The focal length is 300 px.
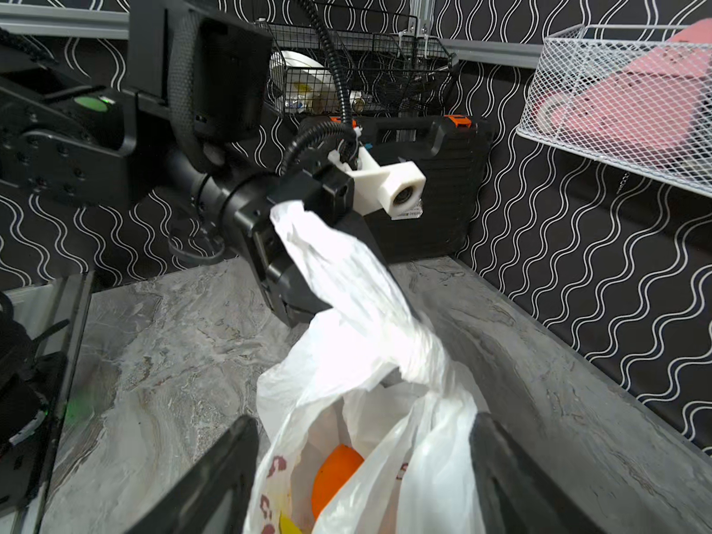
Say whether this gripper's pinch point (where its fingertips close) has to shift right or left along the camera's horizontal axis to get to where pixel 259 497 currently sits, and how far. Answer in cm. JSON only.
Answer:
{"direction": "left", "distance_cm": 4.6}

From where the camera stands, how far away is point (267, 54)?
18.5cm

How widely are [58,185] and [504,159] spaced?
62.8 cm

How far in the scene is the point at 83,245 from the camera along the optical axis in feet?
1.901

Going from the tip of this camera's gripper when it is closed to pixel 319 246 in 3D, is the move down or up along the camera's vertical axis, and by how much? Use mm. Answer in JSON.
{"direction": "up", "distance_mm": 57}

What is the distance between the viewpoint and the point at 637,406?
0.433 meters

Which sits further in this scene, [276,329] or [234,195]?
[276,329]

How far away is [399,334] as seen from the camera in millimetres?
122

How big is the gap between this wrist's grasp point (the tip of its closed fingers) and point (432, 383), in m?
0.041

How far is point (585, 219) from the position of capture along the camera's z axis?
1.558ft

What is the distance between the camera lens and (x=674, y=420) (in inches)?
16.83

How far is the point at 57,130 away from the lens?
6.91 inches

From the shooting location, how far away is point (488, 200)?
0.624m

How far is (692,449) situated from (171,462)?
2.209ft

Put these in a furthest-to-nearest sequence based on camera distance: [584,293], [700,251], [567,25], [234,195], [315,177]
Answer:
[584,293], [567,25], [700,251], [234,195], [315,177]

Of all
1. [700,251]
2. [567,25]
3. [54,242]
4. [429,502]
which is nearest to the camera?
[429,502]

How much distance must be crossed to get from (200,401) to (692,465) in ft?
2.143

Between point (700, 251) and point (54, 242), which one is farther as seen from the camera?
point (54, 242)

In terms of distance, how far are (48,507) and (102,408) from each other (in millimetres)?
101

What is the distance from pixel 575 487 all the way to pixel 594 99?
0.429 m

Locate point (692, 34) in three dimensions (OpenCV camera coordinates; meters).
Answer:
(0.336, -0.215, 0.280)

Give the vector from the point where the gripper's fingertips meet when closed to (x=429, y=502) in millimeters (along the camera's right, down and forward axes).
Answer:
(27, 46, 33)

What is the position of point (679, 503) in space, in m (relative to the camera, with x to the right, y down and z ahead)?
(0.382, 0.259, 0.341)

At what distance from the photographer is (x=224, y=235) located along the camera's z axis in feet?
0.652

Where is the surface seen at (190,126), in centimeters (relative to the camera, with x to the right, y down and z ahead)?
(-9.7, -7.7, 17.8)

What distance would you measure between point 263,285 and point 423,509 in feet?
0.453

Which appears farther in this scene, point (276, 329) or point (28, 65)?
point (276, 329)
